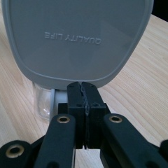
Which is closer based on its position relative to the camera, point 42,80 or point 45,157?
point 45,157

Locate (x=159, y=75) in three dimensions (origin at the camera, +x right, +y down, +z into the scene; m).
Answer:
(0.144, -0.017, 0.310)

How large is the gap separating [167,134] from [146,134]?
3.1 cm

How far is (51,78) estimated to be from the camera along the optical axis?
0.112 meters

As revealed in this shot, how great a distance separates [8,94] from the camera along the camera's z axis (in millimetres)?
218

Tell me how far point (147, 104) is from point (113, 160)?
206 mm

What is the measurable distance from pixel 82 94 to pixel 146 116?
0.577 ft

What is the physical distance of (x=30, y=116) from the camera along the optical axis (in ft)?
0.663

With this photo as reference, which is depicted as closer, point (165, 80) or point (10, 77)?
point (10, 77)

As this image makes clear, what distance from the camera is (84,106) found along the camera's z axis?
82 millimetres

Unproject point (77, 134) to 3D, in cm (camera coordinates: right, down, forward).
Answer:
(-0.4, 2.6, 8.0)

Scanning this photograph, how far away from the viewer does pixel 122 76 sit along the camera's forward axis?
28.9 centimetres

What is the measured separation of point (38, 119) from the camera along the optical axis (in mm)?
201

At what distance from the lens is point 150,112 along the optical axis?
0.245 meters

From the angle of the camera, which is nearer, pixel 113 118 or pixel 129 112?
pixel 113 118

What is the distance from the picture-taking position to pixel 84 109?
3.15 inches
